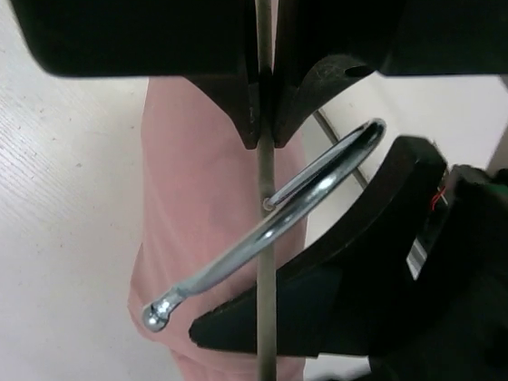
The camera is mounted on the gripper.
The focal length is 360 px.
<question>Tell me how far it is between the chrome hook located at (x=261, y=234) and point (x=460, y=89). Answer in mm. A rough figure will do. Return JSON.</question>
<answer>{"result_mm": 545}</answer>
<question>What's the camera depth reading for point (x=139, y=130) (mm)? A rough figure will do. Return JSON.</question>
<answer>{"result_mm": 366}</answer>
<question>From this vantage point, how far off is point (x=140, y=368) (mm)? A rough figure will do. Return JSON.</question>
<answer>{"result_mm": 404}</answer>
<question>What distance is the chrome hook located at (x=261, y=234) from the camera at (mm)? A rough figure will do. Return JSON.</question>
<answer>{"result_mm": 114}</answer>
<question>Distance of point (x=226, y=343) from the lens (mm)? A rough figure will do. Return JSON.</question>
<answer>{"result_mm": 151}</answer>
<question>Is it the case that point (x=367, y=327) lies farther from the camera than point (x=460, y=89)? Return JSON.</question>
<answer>{"result": false}</answer>
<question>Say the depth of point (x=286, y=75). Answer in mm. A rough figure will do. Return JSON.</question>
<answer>{"result_mm": 77}</answer>
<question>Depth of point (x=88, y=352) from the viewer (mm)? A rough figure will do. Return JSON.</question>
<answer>{"result_mm": 378}</answer>
